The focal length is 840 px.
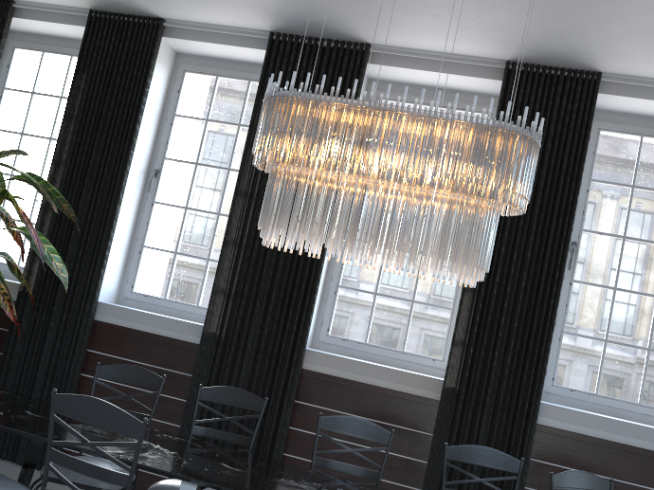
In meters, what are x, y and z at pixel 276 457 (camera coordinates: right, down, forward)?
(-0.33, 1.37, 5.44)

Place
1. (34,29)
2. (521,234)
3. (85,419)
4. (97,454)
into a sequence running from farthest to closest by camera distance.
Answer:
(34,29) → (521,234) → (97,454) → (85,419)

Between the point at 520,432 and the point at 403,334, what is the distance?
1.07 meters

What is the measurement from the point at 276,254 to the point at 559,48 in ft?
7.26

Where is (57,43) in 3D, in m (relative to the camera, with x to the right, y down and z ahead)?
(-2.18, -1.63, 6.72)

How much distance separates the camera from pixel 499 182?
3456 millimetres

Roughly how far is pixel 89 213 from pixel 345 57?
2116 millimetres

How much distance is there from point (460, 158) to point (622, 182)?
2.56 m

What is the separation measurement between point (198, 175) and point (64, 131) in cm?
102

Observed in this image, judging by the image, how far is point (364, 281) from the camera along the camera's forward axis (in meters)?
5.91

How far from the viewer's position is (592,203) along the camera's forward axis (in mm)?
5647

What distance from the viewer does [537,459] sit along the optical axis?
5.16 meters

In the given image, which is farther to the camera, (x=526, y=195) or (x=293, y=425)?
(x=293, y=425)

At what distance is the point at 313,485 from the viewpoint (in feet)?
12.1

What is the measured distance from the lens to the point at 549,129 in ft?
17.6

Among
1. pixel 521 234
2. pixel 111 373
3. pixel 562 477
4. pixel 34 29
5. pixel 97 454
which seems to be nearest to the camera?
pixel 97 454

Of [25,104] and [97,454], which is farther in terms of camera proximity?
[25,104]

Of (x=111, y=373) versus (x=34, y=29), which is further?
(x=34, y=29)

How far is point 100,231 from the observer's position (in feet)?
19.4

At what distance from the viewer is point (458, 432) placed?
5.24 metres

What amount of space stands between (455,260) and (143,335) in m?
3.00

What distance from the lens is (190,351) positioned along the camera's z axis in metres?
5.74

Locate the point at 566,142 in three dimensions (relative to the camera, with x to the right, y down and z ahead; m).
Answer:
(1.51, -0.65, 5.31)
